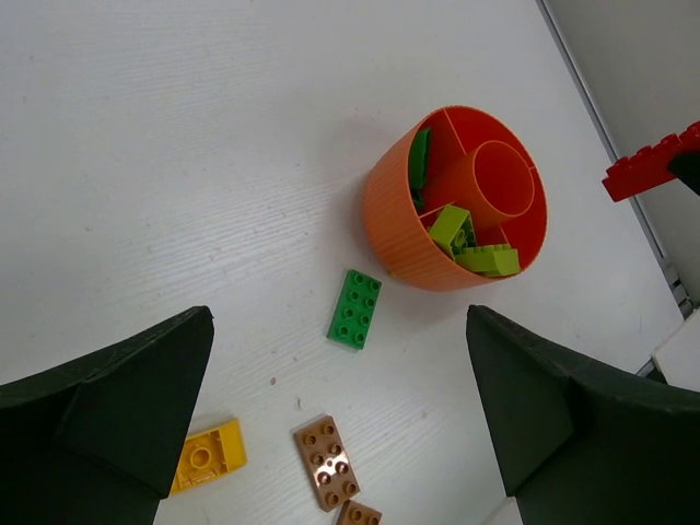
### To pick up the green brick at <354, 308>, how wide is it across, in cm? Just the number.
3.2

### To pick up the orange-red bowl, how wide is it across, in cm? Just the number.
16.5

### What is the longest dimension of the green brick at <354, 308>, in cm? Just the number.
6.4

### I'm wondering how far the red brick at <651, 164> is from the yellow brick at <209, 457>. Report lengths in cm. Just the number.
35.0

